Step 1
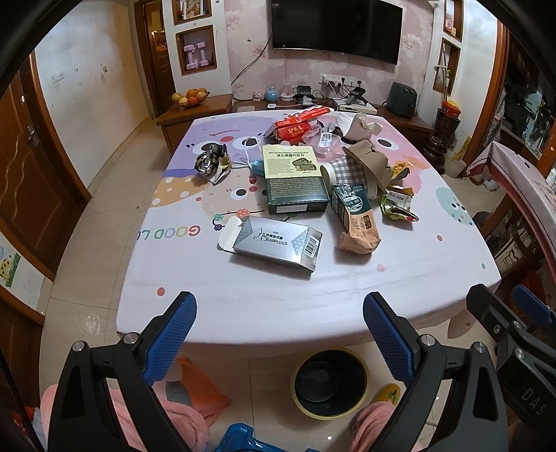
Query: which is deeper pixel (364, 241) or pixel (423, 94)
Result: Pixel (423, 94)
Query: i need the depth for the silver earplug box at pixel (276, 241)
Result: 0.266m
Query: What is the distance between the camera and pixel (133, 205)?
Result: 1.299m
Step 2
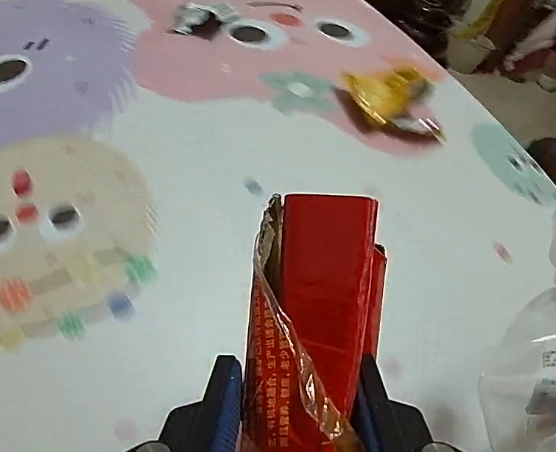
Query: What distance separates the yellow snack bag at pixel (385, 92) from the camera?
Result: 0.387m
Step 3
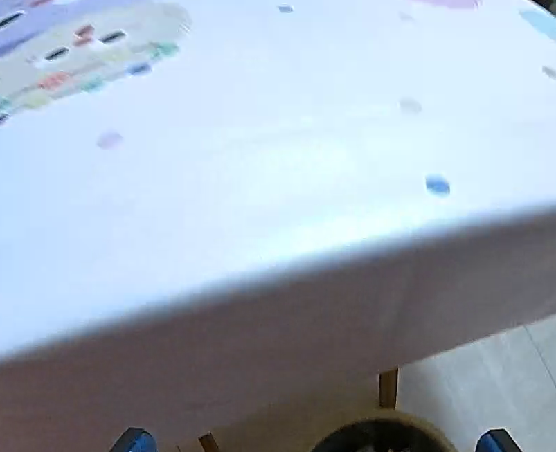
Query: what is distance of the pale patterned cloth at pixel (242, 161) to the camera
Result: 0.178m
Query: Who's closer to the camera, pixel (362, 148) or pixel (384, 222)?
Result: Pixel (384, 222)
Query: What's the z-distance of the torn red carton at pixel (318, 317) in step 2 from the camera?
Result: 0.103m
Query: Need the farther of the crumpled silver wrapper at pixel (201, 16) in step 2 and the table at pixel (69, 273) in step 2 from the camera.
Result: The crumpled silver wrapper
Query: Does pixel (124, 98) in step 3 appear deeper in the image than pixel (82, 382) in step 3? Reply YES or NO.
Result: YES
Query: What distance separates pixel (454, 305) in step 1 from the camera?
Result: 0.233m
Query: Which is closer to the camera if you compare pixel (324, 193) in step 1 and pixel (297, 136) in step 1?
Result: Pixel (324, 193) in step 1
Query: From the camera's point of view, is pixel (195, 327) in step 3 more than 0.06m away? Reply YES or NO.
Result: YES
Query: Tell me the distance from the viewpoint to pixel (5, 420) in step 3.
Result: 0.145m
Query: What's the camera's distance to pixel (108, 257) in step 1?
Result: 1.026m
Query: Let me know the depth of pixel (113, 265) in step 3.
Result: 0.146m
